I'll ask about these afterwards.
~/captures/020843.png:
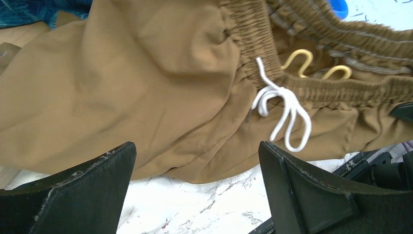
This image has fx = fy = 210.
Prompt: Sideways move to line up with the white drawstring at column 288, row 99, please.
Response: 10.1 centimeters right

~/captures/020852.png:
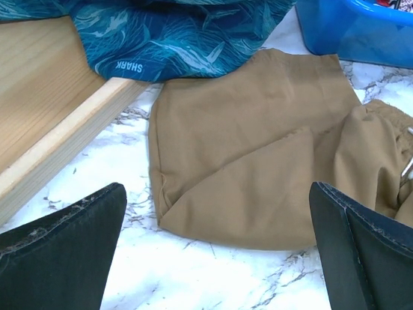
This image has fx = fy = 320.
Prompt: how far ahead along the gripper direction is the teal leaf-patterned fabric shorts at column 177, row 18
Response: 25.3 centimeters

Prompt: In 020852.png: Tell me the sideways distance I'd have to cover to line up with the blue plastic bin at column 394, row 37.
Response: 23.0 centimeters right

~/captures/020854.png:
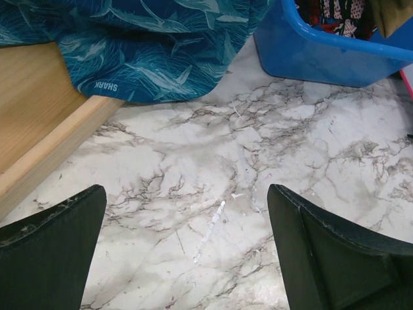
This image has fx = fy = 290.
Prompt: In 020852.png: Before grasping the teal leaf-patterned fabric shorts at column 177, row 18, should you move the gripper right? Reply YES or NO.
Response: NO

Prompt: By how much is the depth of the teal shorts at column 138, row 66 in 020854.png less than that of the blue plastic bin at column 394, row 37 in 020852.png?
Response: 9.9 centimeters

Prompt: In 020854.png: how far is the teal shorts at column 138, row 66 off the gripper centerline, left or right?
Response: 6.8 centimeters left

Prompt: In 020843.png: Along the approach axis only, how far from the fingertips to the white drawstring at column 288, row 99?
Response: 9.2 centimeters

